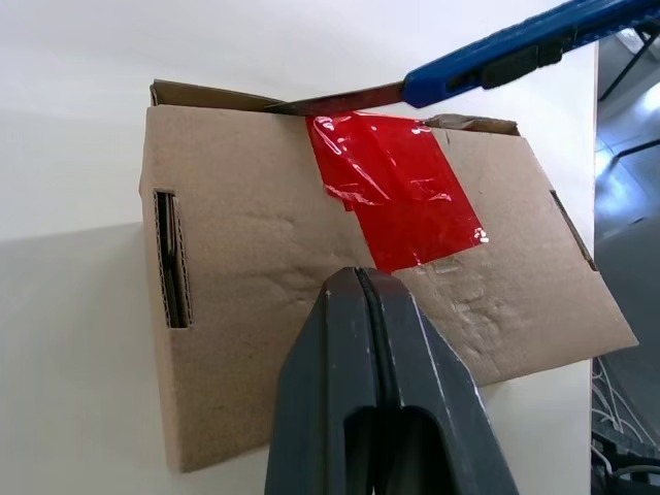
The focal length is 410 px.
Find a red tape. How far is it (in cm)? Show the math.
Pixel: (384, 164)
Edges: (353, 112), (431, 260)
Size in the image = √((431 − 353)² + (260 − 112)²) = 167 px
Real size ≈ 5.4 cm
Depth = focal length × real size / size in the image = 410 × 5.4 / 167 = 13.3 cm
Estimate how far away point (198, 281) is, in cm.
9.1
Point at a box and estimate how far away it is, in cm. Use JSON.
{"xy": [245, 234], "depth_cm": 10.2}
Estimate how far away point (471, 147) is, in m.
0.15
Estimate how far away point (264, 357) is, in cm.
8.7
